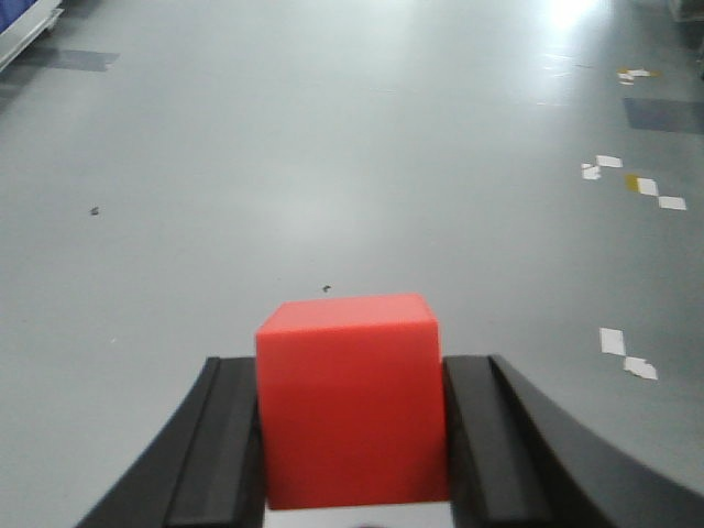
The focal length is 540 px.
In reality, the red cube is 3.4 centimetres wide.
The red cube has a depth from the camera of 9.9 centimetres.
